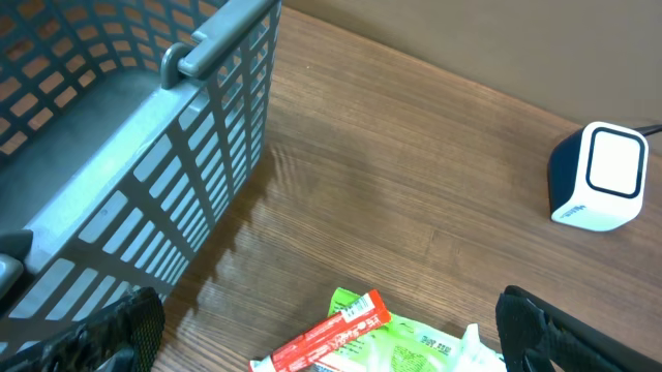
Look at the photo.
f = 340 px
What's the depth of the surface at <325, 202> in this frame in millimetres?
By my estimate, the surface at <325, 202> is 430 millimetres from the camera.
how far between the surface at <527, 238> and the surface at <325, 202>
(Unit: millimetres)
Straight-line distance, the surface at <527, 238> to the surface at <325, 202>: 274 millimetres.
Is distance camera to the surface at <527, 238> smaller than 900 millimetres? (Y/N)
Y
